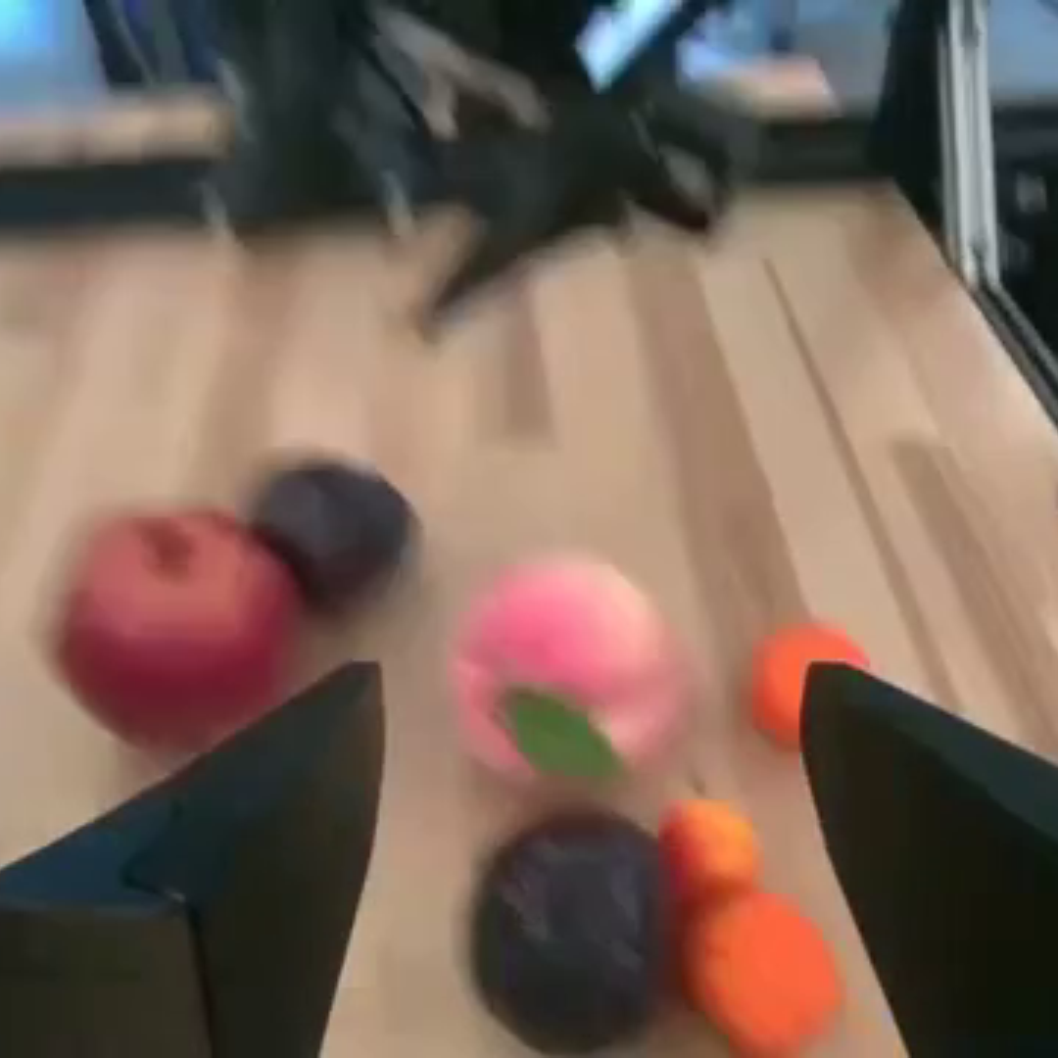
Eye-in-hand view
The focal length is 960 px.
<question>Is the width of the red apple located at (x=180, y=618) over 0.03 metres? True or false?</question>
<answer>True.</answer>
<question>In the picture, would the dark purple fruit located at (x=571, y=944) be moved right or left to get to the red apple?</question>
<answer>Left.</answer>
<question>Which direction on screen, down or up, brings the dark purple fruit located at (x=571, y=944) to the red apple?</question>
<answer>Up.</answer>
